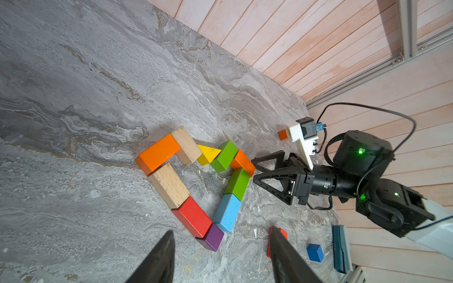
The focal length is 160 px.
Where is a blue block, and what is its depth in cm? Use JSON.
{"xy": [224, 218], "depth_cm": 27.5}
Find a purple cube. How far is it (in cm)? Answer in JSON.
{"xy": [211, 240], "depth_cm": 25.0}
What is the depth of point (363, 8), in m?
0.44
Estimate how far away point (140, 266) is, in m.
0.07
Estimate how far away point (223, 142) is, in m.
0.36
